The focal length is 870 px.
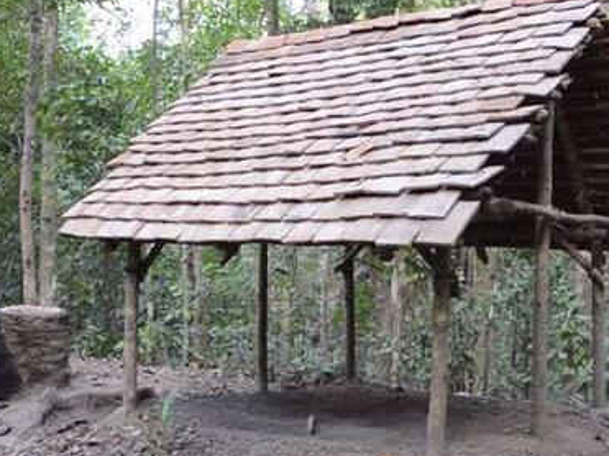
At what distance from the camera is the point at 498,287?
10030 millimetres

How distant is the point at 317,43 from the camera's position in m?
8.05

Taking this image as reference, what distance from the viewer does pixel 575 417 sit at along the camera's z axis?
6720 mm

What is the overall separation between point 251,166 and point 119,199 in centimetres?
128

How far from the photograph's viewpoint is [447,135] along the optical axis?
5544mm

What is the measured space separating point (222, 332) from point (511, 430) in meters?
6.37

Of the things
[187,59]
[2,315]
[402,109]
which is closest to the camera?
[402,109]

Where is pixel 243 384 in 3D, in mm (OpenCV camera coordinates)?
(-660, 1724, 9646)

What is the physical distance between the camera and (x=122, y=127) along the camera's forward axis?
11.7 meters

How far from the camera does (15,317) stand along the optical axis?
27.0 ft

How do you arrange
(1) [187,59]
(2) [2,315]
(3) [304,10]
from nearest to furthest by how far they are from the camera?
(2) [2,315] < (3) [304,10] < (1) [187,59]

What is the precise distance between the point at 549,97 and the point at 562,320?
4.40 meters

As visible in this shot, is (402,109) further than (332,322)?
No

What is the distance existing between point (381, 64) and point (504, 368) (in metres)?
4.62

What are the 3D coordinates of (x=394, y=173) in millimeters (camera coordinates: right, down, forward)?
(578, -352, 5519)

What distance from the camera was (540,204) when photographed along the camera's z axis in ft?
19.6

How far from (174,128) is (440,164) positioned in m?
3.36

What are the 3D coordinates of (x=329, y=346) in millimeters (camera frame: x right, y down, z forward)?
(338, 1612, 11772)

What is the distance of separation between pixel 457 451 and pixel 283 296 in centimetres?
639

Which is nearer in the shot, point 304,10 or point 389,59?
point 389,59

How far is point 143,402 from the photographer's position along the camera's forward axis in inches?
301

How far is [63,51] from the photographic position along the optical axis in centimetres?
1411
